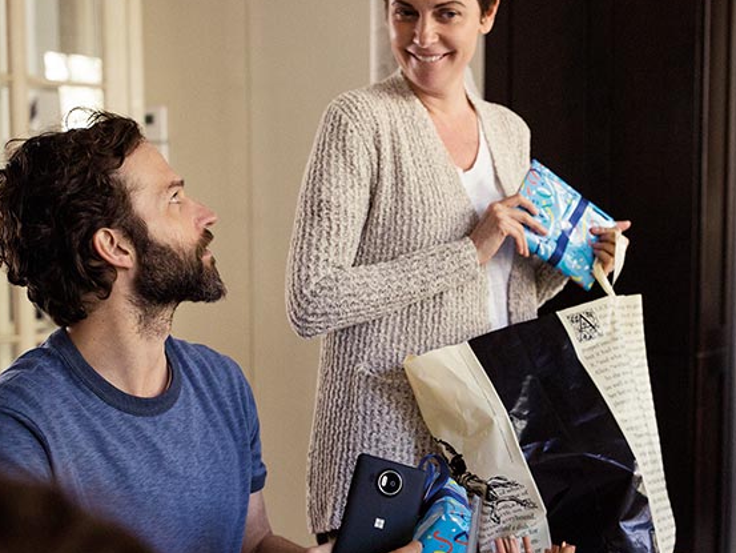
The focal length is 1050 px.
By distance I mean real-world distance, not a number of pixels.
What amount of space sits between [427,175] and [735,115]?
131cm

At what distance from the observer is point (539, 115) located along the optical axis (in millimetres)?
2778

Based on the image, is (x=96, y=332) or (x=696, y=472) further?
(x=696, y=472)

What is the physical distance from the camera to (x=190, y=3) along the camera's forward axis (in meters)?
3.40

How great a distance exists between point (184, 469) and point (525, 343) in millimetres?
565

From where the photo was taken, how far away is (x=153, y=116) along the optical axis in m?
3.40

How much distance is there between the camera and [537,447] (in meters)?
1.55

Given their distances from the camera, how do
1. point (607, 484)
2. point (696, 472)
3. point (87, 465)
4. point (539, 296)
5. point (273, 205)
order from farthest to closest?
point (273, 205), point (696, 472), point (539, 296), point (607, 484), point (87, 465)

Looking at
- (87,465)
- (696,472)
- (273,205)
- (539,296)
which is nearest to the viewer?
(87,465)

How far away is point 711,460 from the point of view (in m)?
2.70

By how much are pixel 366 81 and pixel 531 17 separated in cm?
52

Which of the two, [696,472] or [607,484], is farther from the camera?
[696,472]

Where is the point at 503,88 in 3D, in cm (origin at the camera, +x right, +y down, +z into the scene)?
(37, -51, 284)

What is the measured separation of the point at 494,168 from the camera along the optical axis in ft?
6.02

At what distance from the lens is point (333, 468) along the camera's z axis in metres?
1.73

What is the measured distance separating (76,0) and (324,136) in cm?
153

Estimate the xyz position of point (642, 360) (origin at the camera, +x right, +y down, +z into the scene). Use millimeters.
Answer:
(445, 136, 1681)

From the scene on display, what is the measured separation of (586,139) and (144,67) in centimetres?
152

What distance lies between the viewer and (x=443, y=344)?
5.61ft

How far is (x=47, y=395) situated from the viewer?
1216 mm

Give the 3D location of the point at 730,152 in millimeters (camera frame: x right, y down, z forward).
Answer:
(942, -322, 2681)

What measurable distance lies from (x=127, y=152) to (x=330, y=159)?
1.24 ft

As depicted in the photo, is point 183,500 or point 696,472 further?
point 696,472
